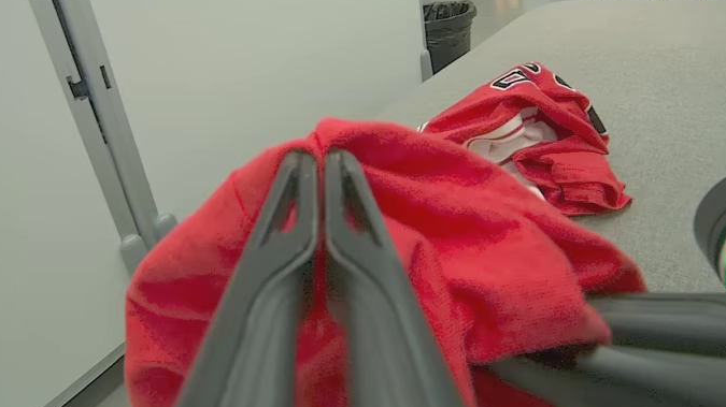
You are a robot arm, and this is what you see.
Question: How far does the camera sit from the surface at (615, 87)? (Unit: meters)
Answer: Estimated at 0.701m.

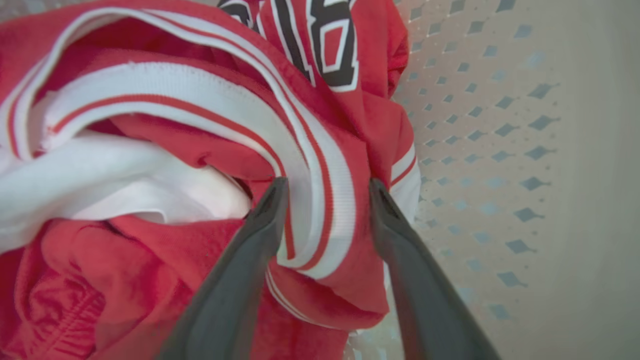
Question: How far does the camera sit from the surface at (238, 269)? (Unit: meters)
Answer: Estimated at 0.066m.

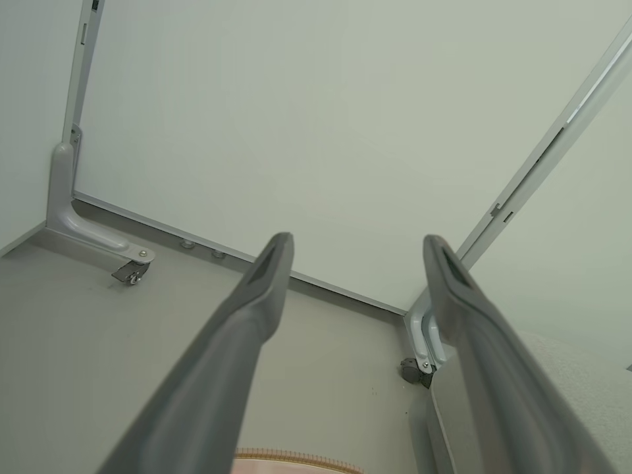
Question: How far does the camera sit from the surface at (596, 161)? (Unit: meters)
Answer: Estimated at 0.738m.

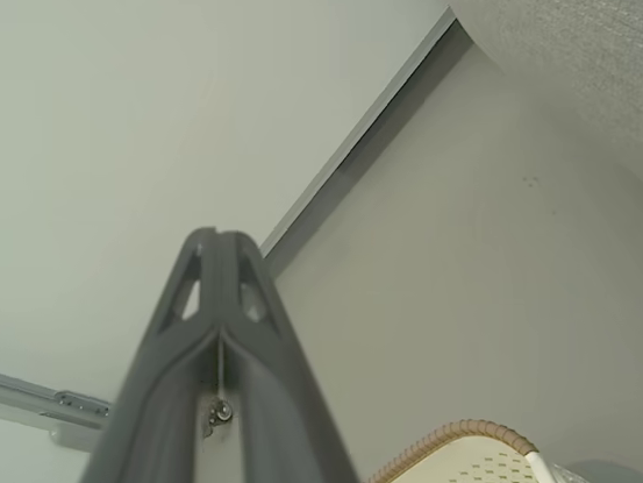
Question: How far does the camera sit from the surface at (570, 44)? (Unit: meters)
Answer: Estimated at 0.302m.

